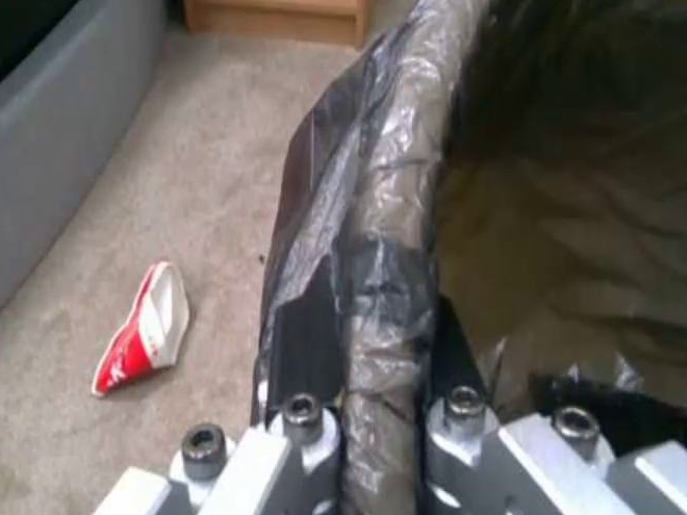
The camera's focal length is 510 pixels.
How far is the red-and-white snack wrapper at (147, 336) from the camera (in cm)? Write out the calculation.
Actual size ≈ 7.0 cm
Endpoints: (124, 324), (177, 352)
Size in pixels = √((177 − 124)² + (352 − 324)²) = 60 px
Distance from the camera = focal length × actual size / size in pixels = 510 × 7.0 / 60 = 59.5 cm
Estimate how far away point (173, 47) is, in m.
1.094
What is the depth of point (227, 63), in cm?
106.1
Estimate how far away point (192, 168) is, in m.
0.874
